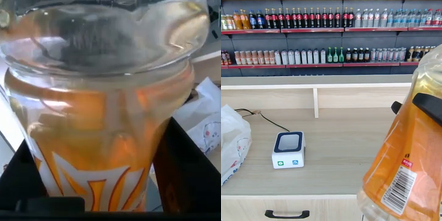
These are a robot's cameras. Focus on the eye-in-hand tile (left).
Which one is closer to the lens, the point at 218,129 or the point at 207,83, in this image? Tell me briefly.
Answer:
Closer: the point at 218,129
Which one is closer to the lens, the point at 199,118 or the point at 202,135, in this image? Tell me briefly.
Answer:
Closer: the point at 202,135
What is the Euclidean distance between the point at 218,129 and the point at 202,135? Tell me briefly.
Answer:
Estimated: 1.5 inches.
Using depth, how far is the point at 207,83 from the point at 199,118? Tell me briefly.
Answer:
Around 4.8 inches.
